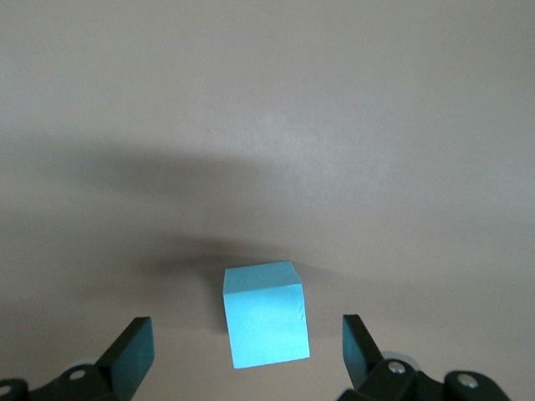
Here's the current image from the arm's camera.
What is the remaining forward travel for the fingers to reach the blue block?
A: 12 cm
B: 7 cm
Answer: B
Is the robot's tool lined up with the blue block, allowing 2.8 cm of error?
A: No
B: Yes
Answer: B
